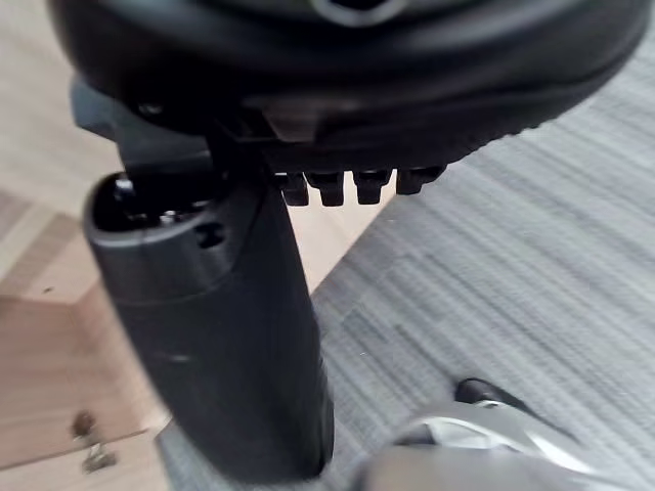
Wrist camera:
From the lens, pixel (622, 110) is about 21.1 inches away.
The estimated distance from pixel (512, 221) to pixel (503, 177) is 3.3 inches.
The straight-line distance between pixel (622, 110) and pixel (294, 329) is 29.4 inches.
The distance between the lens and pixel (512, 221) is 21.5 inches.
The distance between the lens and pixel (583, 127) is 21.5 inches.
